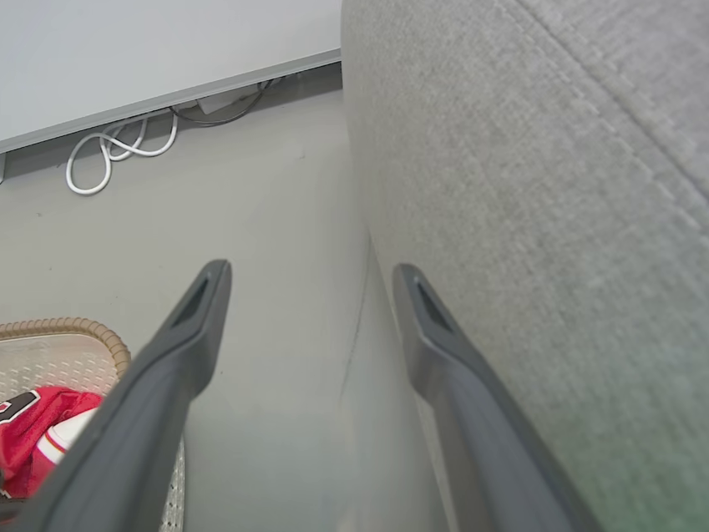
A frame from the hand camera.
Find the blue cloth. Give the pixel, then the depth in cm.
I don't see the blue cloth anywhere in the frame.
